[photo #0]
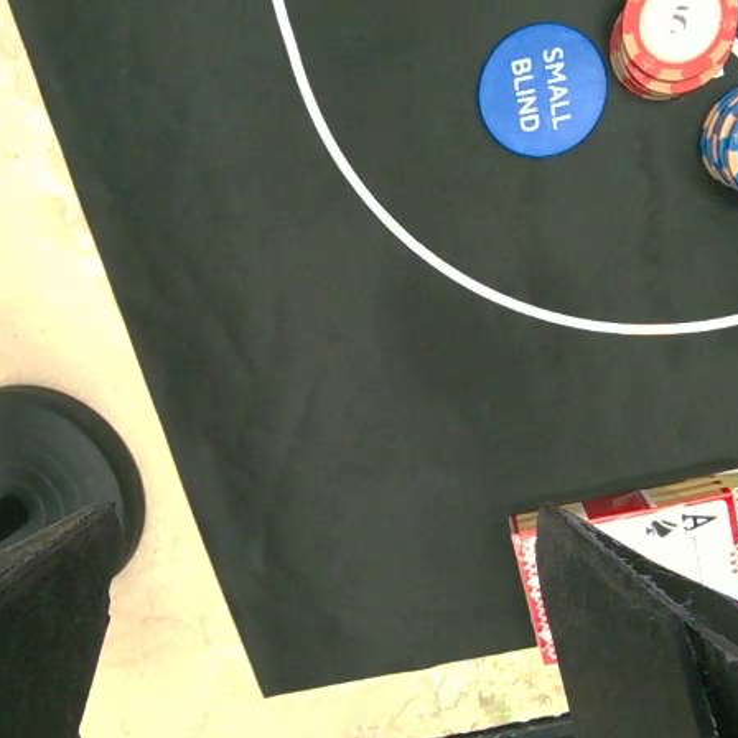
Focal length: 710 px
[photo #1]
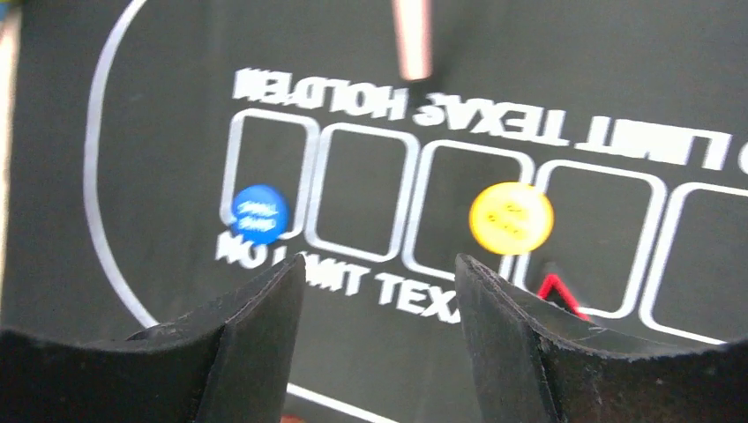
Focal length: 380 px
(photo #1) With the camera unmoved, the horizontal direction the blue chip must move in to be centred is right.
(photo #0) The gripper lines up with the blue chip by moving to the right.
